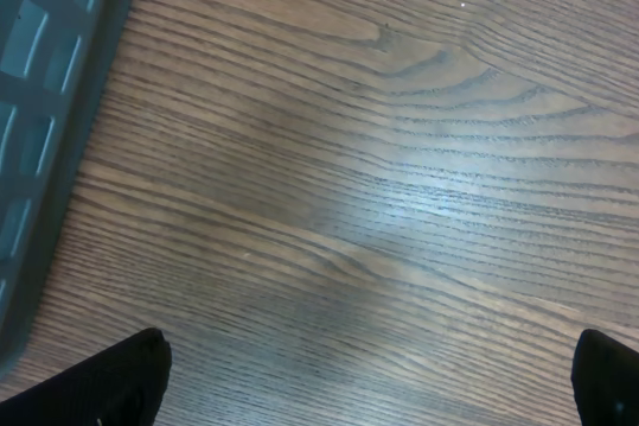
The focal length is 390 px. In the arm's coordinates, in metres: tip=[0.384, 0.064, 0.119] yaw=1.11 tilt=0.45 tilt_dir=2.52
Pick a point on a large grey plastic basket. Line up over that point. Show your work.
Large grey plastic basket: pixel (52, 37)
Where the gripper would land: (347, 270)
Error right in the image ≈ -0.116 m
Error up in the image ≈ 0.100 m
Image right, in the arm's axes = (cos(yaw), sin(yaw)) = (cos(1.11), sin(1.11)) = (0.445, 0.896)
Image up, in the arm's axes = (-sin(yaw), cos(yaw)) = (-0.896, 0.445)
Move = error right * image right + error up * image up = -0.116 * (0.445, 0.896) + 0.100 * (-0.896, 0.445) = (-0.141, -0.059) m
New position = tip + move = (0.384, 0.064) + (-0.141, -0.059) = (0.243, 0.005) m
Length of the move = sqrt((-0.141)^2 + (-0.059)^2) = 0.153 m
Lined up before moving (within 0.02 m)? 0.153 >= 0.02, so no
